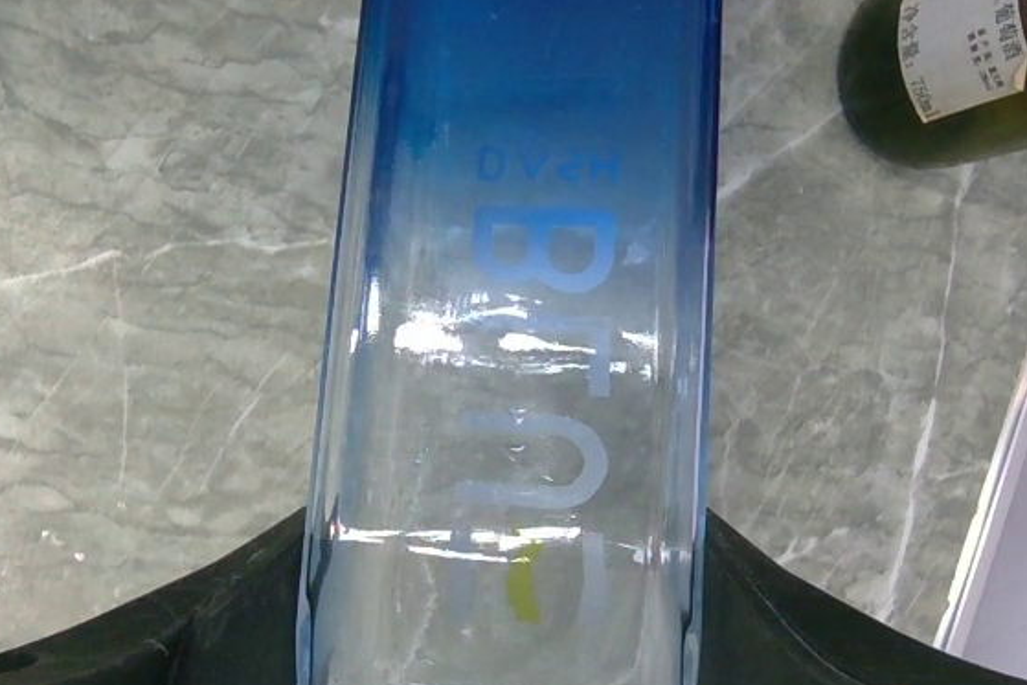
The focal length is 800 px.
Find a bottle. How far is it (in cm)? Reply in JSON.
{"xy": [498, 621], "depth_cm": 11.3}
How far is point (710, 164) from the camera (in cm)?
12.8
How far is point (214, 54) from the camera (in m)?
0.236
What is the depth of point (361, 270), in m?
0.121
